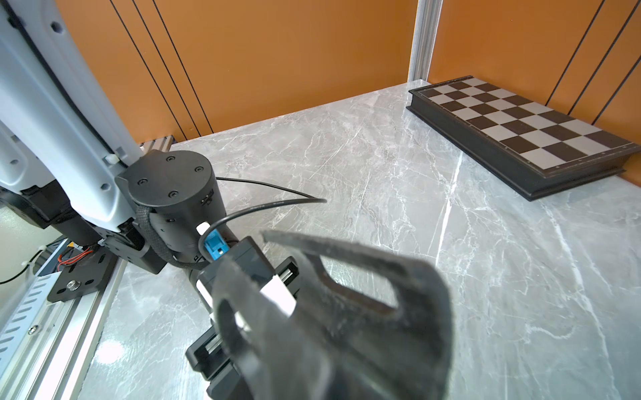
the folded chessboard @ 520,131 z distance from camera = 35 cm.
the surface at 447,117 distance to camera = 42 cm.
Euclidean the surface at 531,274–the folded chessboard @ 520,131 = 23 cm.
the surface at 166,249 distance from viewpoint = 19 cm.
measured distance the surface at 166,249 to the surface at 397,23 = 69 cm.
